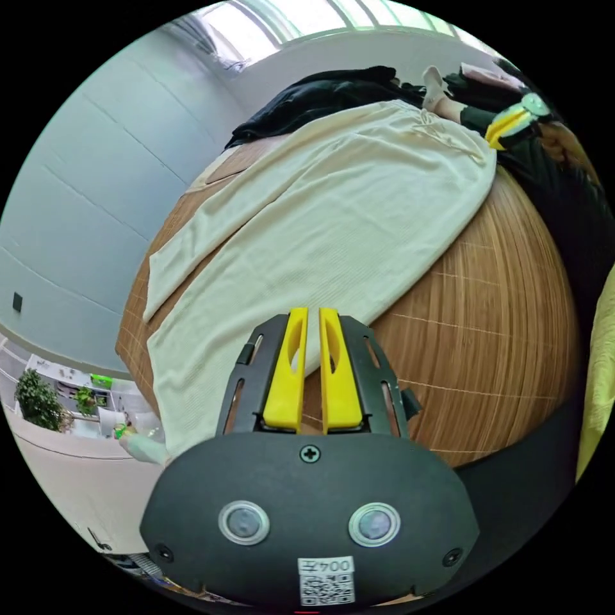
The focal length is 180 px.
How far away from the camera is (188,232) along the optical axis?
1.733 ft

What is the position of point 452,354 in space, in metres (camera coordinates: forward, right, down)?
(0.193, 0.189, 0.055)

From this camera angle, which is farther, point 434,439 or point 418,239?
point 418,239

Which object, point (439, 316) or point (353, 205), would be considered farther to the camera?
point (353, 205)

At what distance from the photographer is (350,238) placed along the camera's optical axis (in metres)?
0.285

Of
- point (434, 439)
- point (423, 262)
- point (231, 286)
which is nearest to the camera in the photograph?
point (434, 439)

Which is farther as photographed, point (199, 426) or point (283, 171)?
point (283, 171)

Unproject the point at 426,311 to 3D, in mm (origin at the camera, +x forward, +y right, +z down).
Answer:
(221, 161, -3)

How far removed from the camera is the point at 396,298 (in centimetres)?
23.3

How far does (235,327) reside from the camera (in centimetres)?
31.2

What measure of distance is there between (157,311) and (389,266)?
25.71 inches

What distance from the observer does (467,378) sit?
176 mm

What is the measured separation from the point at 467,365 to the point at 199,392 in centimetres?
45.0

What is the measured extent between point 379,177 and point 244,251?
328 millimetres

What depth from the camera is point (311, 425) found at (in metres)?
0.227

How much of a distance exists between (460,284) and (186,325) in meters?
0.543

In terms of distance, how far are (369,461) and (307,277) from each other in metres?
0.271

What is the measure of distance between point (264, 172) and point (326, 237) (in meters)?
0.398

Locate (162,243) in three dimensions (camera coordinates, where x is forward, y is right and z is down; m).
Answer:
(0.627, -0.683, -0.320)

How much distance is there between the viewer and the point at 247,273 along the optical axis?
342 mm

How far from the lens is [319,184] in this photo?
1.090 feet

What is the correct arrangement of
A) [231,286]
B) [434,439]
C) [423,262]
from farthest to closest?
1. [231,286]
2. [423,262]
3. [434,439]

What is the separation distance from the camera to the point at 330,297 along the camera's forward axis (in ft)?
0.876
